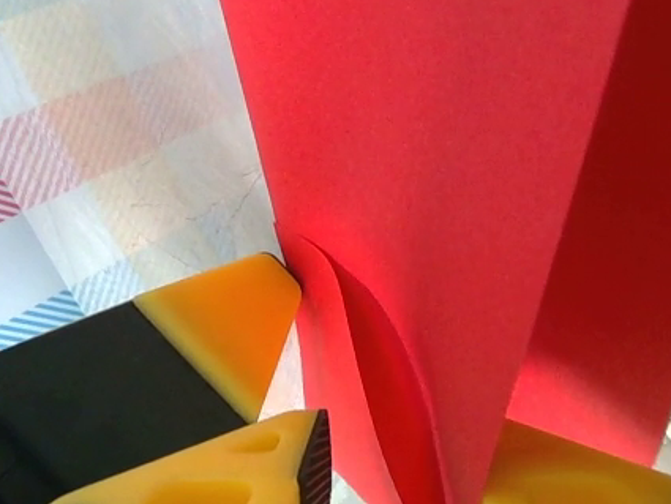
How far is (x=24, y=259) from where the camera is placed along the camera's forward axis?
62.1 cm

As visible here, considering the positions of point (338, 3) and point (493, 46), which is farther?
point (338, 3)

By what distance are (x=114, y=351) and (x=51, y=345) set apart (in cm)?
1.2

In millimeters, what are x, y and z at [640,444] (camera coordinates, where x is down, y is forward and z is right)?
(27, 86, 43)

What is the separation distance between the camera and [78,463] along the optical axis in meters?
0.122

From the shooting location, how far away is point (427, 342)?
9.0 cm

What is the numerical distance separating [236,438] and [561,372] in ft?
0.149

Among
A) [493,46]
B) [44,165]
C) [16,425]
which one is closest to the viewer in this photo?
[493,46]

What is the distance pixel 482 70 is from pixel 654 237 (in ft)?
0.089

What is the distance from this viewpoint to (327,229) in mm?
121

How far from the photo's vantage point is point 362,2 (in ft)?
0.261

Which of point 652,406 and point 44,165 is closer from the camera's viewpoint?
point 652,406

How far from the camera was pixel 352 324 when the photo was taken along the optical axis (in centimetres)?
11.9

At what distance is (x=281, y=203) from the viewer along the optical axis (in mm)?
138

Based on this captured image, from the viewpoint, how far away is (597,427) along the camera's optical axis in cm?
8.9

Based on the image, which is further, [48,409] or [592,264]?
[48,409]

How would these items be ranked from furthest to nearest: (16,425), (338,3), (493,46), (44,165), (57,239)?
1. (57,239)
2. (44,165)
3. (16,425)
4. (338,3)
5. (493,46)

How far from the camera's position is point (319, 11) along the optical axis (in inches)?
3.50

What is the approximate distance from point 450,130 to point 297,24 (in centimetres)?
3.7

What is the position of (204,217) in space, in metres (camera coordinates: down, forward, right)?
(-0.011, 0.194, -0.040)

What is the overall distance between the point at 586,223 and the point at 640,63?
21 mm

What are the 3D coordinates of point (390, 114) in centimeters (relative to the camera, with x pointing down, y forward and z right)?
(-1.9, 8.5, 0.8)
